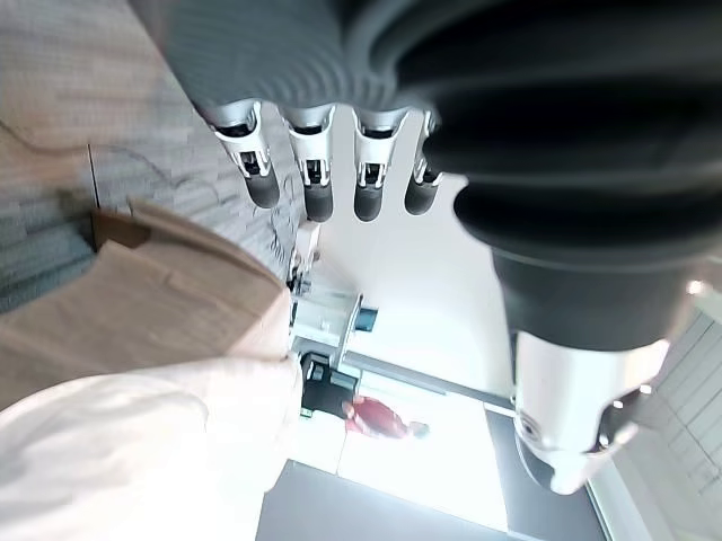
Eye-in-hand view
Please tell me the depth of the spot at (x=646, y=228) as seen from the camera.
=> 0.068 m
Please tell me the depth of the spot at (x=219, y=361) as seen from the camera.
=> 0.552 m
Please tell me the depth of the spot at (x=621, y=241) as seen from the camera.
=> 0.070 m
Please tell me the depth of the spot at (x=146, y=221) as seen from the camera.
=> 0.831 m
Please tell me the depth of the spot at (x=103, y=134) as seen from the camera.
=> 0.876 m
